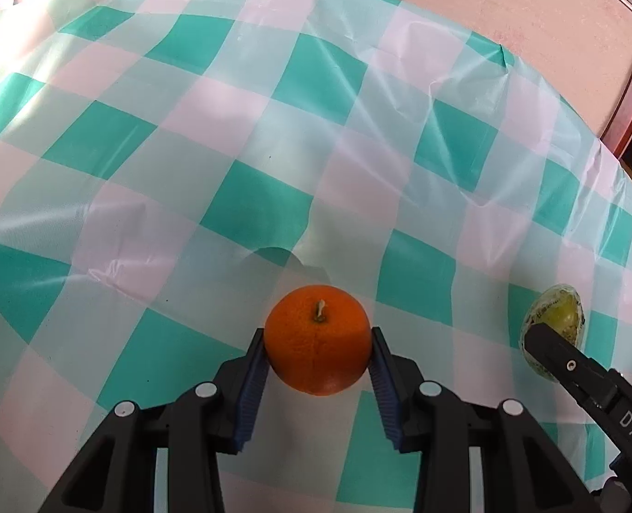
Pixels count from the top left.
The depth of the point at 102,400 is 8.8 cm.
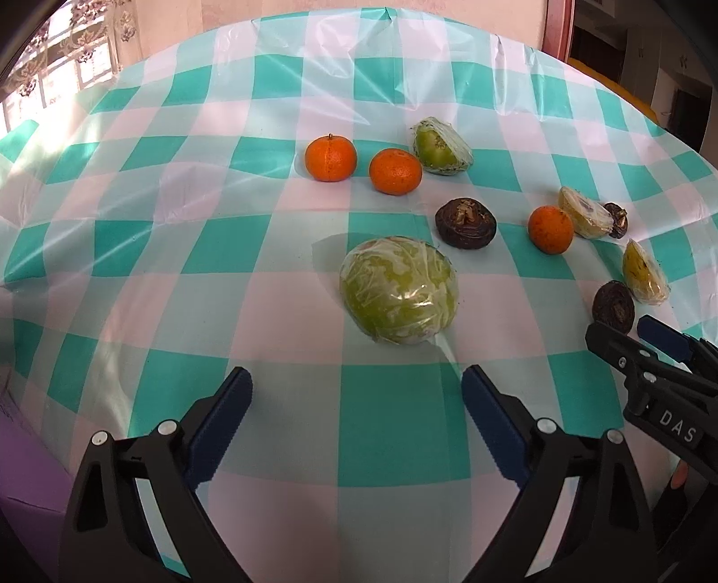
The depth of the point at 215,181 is 20.1 cm.
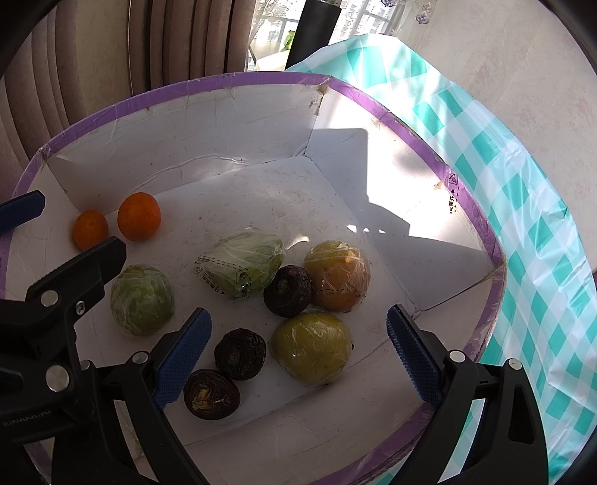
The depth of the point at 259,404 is 14.6 cm.
